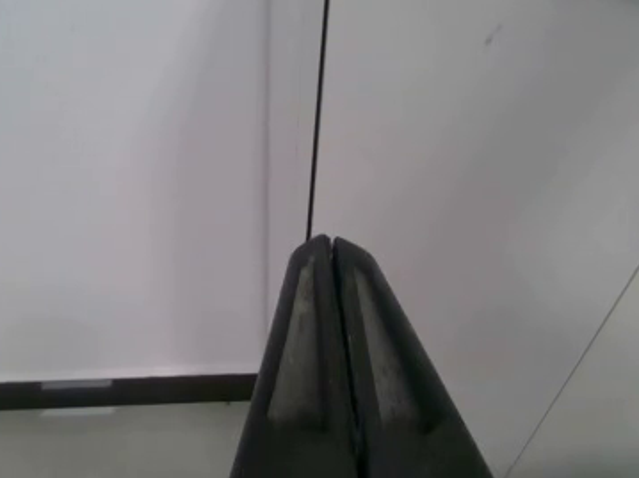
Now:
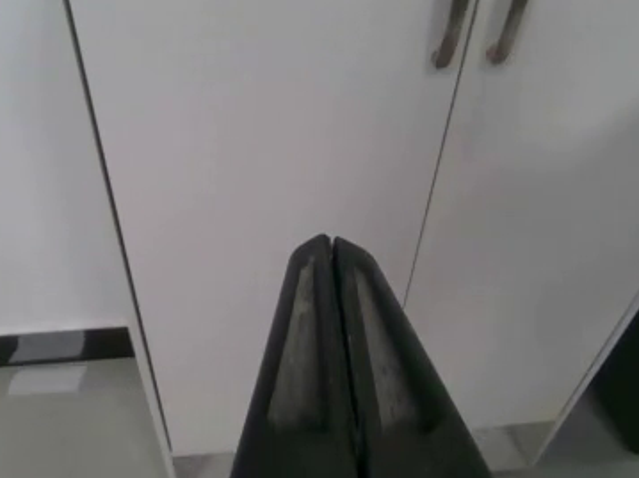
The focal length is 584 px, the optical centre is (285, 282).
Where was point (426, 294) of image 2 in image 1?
[581, 380]
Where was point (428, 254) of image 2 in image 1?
[599, 342]
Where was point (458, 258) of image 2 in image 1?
[628, 345]
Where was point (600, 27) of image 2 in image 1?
out of view
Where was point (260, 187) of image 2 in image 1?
[447, 272]
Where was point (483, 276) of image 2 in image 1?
out of view
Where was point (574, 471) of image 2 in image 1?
out of view
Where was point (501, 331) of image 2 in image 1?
out of view
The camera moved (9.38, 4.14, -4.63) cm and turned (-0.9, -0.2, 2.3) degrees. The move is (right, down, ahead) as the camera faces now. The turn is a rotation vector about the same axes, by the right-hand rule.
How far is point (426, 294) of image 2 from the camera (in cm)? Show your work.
Same point in image 1: (581, 380)
Lens distortion: small
With the camera's turn undone = (581, 380) rotated by (0.9, 0.2, -2.3) degrees = (586, 359)
Shift in x = 586 − 426 = 160 px
Pixels from centre = 586 − 285 = 301 px
Depth = (focal length × move right − pixels from centre × move ahead) ÷ shift = (584 × 9.38 − 301 × (-4.63)) ÷ 160 = (5477.92 − (-1393.63)) ÷ 160 = 6871.55 ÷ 160 = 42.9 cm
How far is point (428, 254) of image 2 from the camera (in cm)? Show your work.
Same point in image 1: (599, 342)
Lens distortion: small
With the camera's turn undone = (599, 342) rotated by (0.9, 0.2, -2.3) degrees = (603, 320)
Shift in x = 603 − 428 = 175 px
Pixels from centre = 603 − 285 = 318 px
Depth = (focal length × move right − pixels from centre × move ahead) ÷ shift = (584 × 9.38 − 318 × (-4.63)) ÷ 175 = (5477.92 − (-1472.34)) ÷ 175 = 6950.26 ÷ 175 = 39.7 cm
